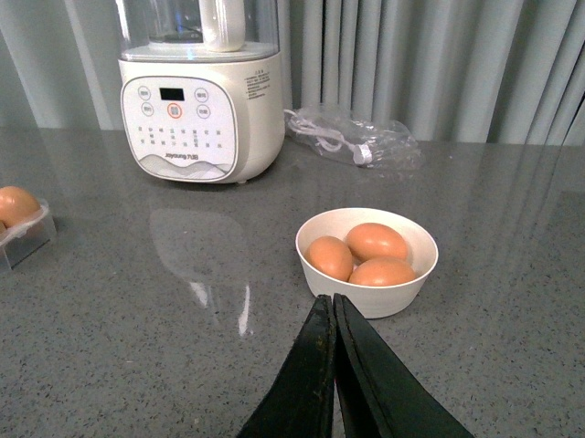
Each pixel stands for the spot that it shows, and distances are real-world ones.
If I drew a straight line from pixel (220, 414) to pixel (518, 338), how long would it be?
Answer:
about 23.1 centimeters
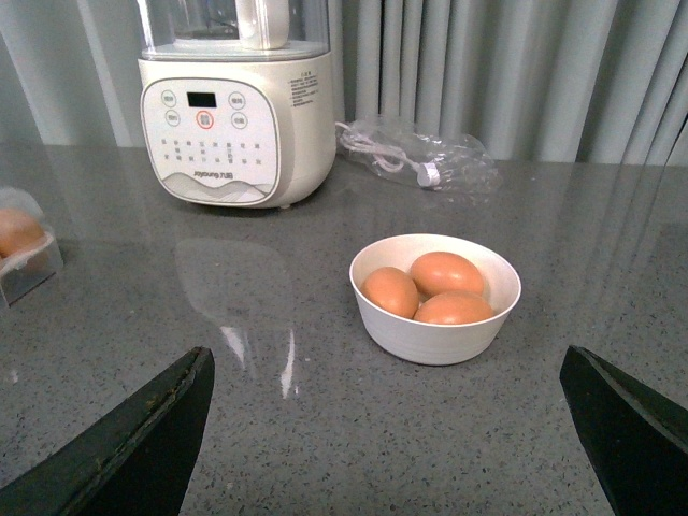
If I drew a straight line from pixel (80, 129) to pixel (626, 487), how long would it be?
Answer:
about 91.9 centimeters
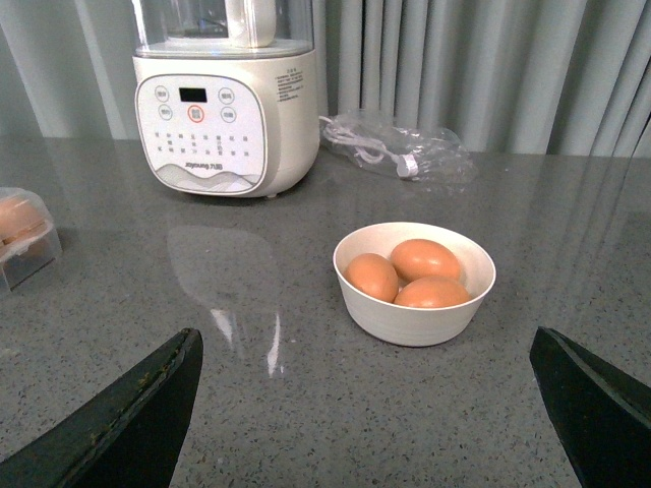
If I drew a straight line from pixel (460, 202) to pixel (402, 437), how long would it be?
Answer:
about 34.5 centimeters
